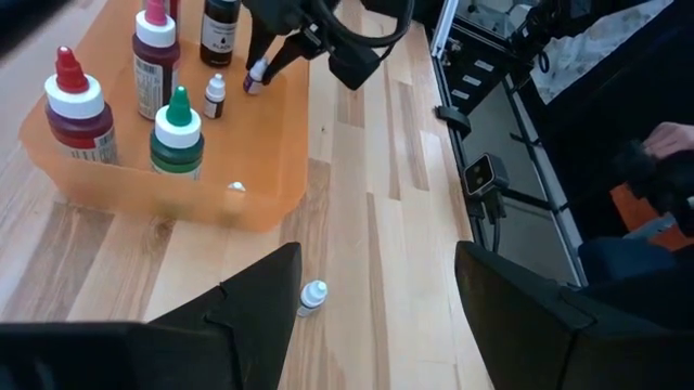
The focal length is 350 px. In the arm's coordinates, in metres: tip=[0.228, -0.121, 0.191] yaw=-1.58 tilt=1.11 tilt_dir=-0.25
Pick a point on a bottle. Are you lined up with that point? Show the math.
Bottle: at (78, 109)
Going straight down, the gripper lands at: (240, 388)
Offset right in the image: about -0.143 m
Offset up in the image: about 0.119 m
Image right, in the arm's axes = (cos(yaw), sin(yaw)) = (cos(-1.58), sin(-1.58)) = (-0.009, -1.000)
Image up, in the arm's axes = (-sin(yaw), cos(yaw)) = (1.000, -0.009)
Move = offset right * image right + offset up * image up = -0.143 * (-0.009, -1.000) + 0.119 * (1.000, -0.009) = (0.120, 0.142) m
Goal = tip + move = (0.228, -0.121) + (0.120, 0.142) = (0.348, 0.021) m
Length of the move = sqrt(0.120^2 + 0.142^2) = 0.186 m
Lined up (within 0.02 m)? 0.186 >= 0.02, so no
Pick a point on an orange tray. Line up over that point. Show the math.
Orange tray: at (256, 139)
Going straight down, the gripper lands at: (240, 388)
Offset right in the image: about -0.034 m (measured parallel to the ground, though from here the point appears right of the landing spot)
Offset up in the image: about 0.234 m
Image right, in the arm's axes = (cos(yaw), sin(yaw)) = (cos(-1.58), sin(-1.58)) = (-0.009, -1.000)
Image up, in the arm's axes = (-sin(yaw), cos(yaw)) = (1.000, -0.009)
Move = offset right * image right + offset up * image up = -0.034 * (-0.009, -1.000) + 0.234 * (1.000, -0.009) = (0.234, 0.032) m
Goal = tip + move = (0.228, -0.121) + (0.234, 0.032) = (0.462, -0.089) m
Length of the move = sqrt(0.234^2 + 0.032^2) = 0.236 m
Lined up before the move (within 0.02 m)? 0.236 >= 0.02, so no
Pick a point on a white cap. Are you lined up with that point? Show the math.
White cap: at (157, 36)
Going straight down, the gripper lands at: (240, 388)
Offset right in the image: about -0.131 m
Offset up in the image: about 0.212 m
Image right, in the arm's axes = (cos(yaw), sin(yaw)) = (cos(-1.58), sin(-1.58)) = (-0.009, -1.000)
Image up, in the arm's axes = (-sin(yaw), cos(yaw)) = (1.000, -0.009)
Move = offset right * image right + offset up * image up = -0.131 * (-0.009, -1.000) + 0.212 * (1.000, -0.009) = (0.213, 0.129) m
Goal = tip + move = (0.228, -0.121) + (0.213, 0.129) = (0.441, 0.008) m
Length of the move = sqrt(0.213^2 + 0.129^2) = 0.249 m
Lined up (within 0.02 m)? 0.249 >= 0.02, so no
